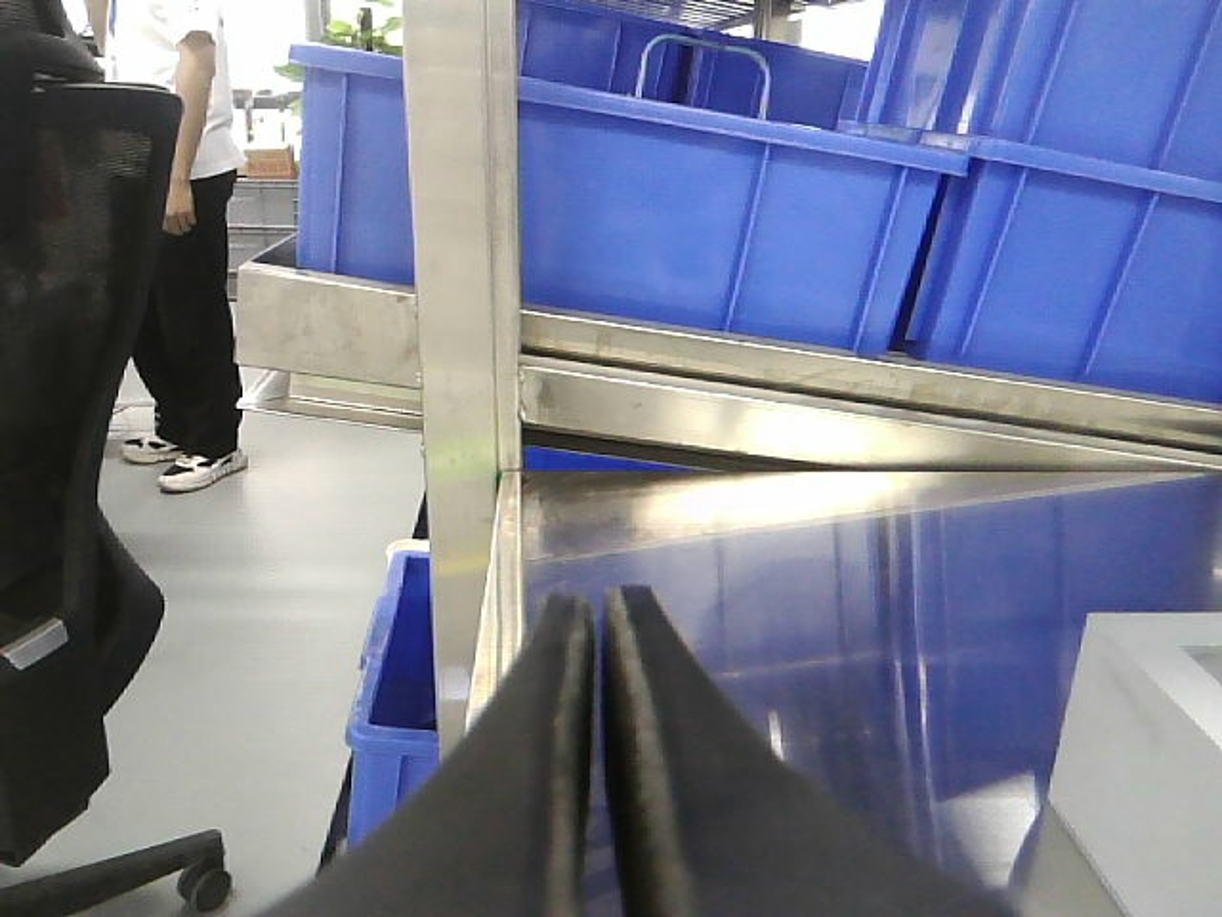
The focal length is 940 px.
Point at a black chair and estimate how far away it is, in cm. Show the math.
Pixel: (77, 480)
Opposite edges: (90, 60), (90, 795)
Span in pixels = 795 - 60 = 735 px
Actual span ~ 66.2 cm
Depth = focal length * actual span / span in pixels = 940 * 66.2 / 735 = 84.7 cm
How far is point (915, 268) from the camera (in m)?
0.732
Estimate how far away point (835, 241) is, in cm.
68.5
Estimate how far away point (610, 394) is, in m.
0.630
